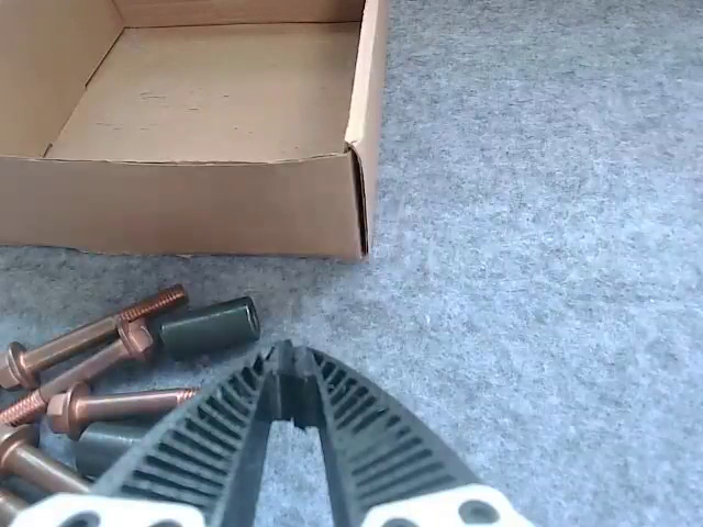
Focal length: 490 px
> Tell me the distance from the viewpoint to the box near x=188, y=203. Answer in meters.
0.182
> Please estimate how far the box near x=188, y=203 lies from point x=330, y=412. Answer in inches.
4.4
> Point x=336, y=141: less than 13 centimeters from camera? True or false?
False.
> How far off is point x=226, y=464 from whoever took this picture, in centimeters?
8.7
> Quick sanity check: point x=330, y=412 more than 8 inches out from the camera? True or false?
False.
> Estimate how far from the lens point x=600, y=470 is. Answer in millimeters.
163
